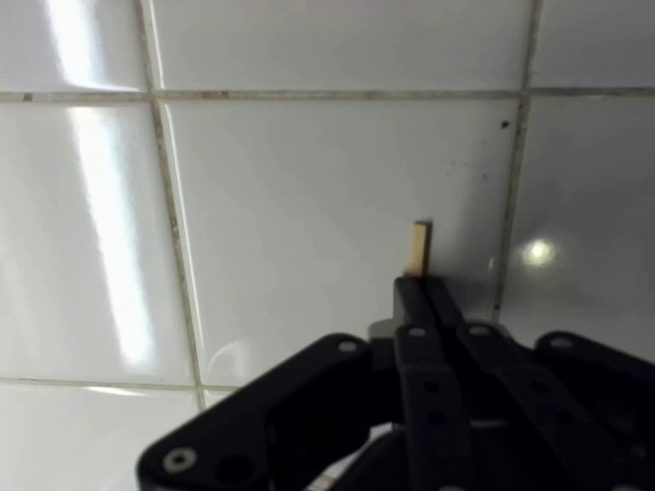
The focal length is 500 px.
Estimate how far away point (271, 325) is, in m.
0.18
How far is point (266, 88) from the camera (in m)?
0.15
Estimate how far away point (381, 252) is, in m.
0.17
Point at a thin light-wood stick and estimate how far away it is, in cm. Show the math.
Location: (419, 247)
Edge pixels: (415, 276), (424, 220)
Size in the image = √((424 - 415)² + (276 - 220)²) = 57 px
Real size ≈ 2.0 cm
Depth = focal length × real size / size in the image = 500 × 2.0 / 57 = 17.5 cm
